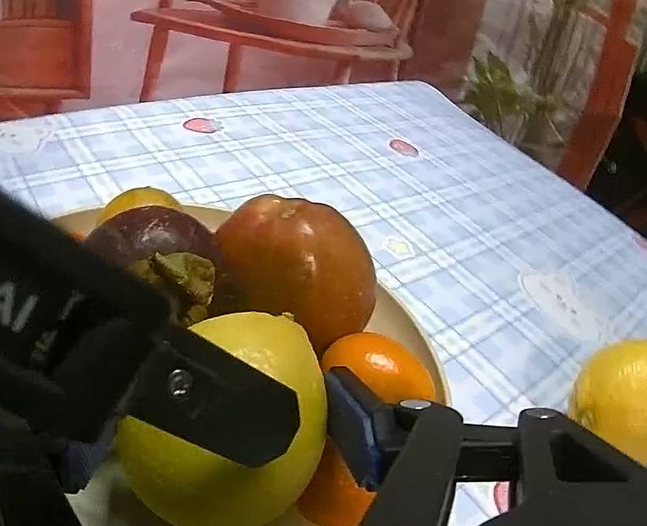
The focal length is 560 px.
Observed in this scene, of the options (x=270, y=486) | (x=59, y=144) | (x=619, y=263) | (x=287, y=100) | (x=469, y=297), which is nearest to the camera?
(x=270, y=486)

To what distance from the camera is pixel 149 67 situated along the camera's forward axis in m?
0.90

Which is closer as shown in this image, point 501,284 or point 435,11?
point 501,284

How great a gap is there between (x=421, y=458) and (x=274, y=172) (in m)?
0.31

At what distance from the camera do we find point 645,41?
120.6 cm

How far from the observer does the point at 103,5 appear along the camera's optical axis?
814 millimetres

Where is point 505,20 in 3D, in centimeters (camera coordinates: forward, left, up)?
(99.1, -36.3, 44.6)

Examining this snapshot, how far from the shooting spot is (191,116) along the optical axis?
42.4 cm

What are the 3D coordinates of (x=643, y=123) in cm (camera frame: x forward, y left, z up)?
(119.0, -77.6, 31.0)

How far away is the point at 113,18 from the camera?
83.1 centimetres

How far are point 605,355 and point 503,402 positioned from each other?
0.05m

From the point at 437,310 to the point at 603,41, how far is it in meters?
1.06

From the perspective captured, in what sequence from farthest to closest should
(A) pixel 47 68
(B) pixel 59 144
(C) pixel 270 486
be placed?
(A) pixel 47 68 > (B) pixel 59 144 > (C) pixel 270 486

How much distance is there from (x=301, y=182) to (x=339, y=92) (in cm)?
21.4

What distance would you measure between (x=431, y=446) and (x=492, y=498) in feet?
0.43

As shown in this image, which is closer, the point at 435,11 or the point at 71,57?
the point at 71,57

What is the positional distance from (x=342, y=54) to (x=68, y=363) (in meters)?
0.98

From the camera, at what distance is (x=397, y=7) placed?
937 millimetres

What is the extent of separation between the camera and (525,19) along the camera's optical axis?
3.274 feet

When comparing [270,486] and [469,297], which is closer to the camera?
[270,486]

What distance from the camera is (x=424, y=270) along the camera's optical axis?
31.9 centimetres

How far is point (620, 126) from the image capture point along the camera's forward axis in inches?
49.58

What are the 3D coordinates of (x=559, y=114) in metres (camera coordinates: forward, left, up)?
(1.144, -0.521, 0.306)
